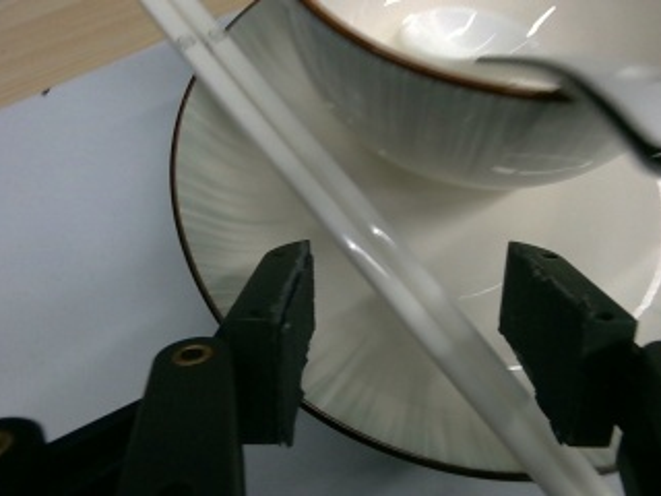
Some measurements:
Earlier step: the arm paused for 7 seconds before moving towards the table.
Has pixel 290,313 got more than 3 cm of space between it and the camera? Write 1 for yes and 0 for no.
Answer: 1
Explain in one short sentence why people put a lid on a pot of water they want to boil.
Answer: A lid keeps the heat in, so the water boils faster.
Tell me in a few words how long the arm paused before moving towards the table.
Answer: 7 seconds
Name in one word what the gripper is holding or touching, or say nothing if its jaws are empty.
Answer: Nothing
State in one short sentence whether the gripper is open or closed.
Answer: The gripper is open.
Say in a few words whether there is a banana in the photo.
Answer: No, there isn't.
